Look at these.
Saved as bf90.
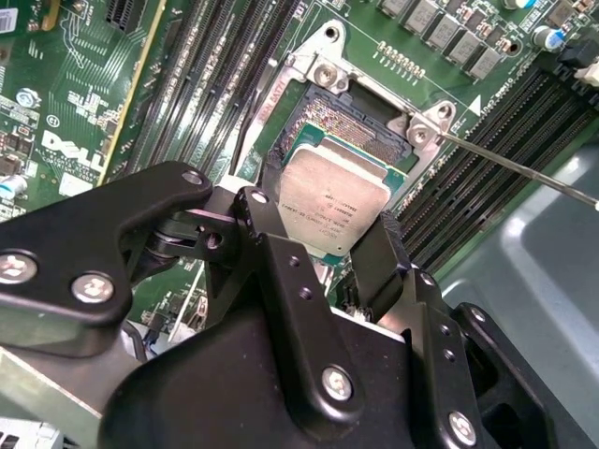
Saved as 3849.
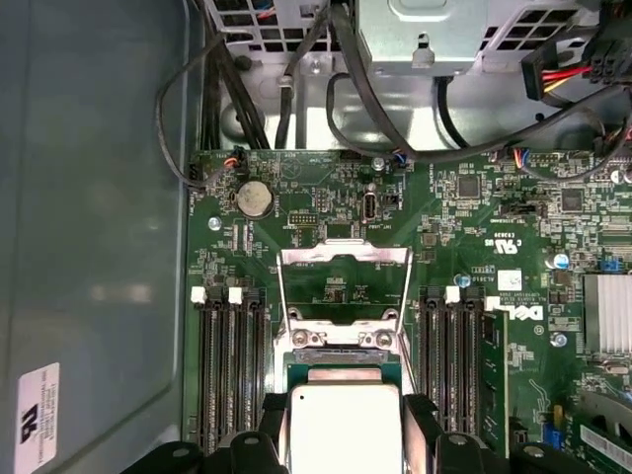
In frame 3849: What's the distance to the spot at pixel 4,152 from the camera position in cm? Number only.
9.8
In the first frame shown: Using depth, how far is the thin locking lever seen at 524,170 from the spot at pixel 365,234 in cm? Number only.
6.2
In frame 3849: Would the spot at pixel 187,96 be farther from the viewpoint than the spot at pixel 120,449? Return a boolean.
True
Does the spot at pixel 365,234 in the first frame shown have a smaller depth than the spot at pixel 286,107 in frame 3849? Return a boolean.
True
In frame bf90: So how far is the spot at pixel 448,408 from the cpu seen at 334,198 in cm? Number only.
8.7
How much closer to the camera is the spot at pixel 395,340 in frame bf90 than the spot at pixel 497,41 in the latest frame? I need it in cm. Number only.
13.2
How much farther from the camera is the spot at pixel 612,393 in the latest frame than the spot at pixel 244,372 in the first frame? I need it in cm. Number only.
14.9
